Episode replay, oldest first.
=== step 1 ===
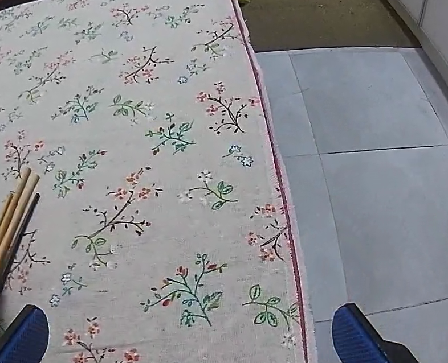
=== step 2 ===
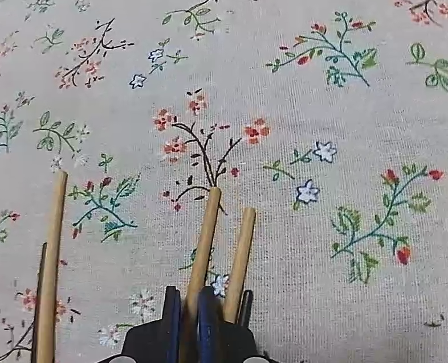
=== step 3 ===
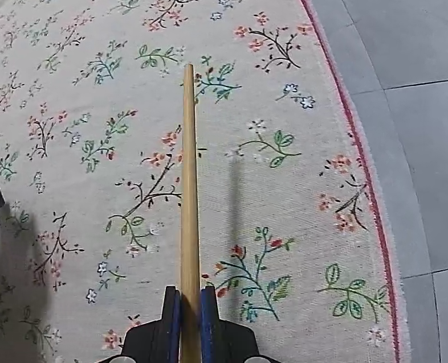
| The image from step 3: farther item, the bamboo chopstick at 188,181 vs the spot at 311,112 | The spot at 311,112 |
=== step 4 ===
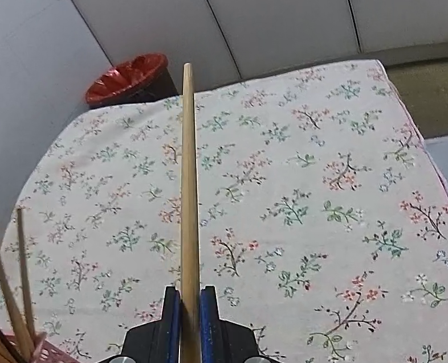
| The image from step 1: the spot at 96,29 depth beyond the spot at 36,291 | 164 millimeters |
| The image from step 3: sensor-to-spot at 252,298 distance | 162 millimeters |
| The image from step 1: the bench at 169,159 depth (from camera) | 268 millimeters |
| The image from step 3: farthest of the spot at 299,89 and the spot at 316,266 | The spot at 299,89 |
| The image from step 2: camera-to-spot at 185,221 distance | 138 millimeters |
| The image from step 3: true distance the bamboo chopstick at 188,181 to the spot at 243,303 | 67 millimeters |
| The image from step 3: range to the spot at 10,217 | 248 millimeters |
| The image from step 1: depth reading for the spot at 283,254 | 215 millimeters |
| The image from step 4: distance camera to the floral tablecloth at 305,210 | 356 millimeters |
